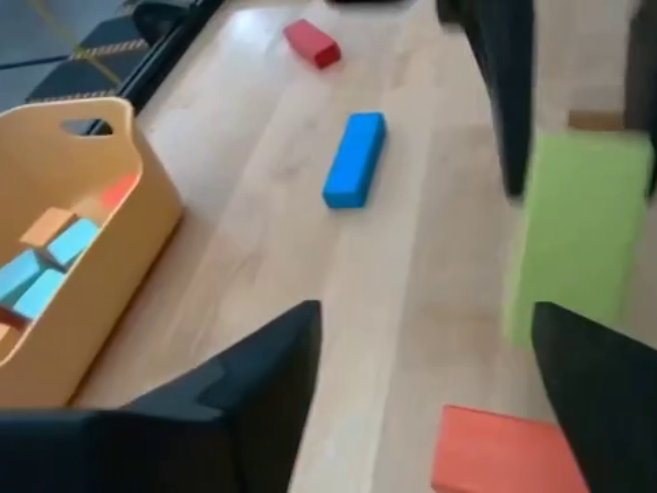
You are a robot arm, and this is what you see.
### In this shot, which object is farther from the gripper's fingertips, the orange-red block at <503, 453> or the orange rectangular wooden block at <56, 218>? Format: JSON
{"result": "orange rectangular wooden block"}

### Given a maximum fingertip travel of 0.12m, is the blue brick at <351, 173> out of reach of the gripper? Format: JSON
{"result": true}

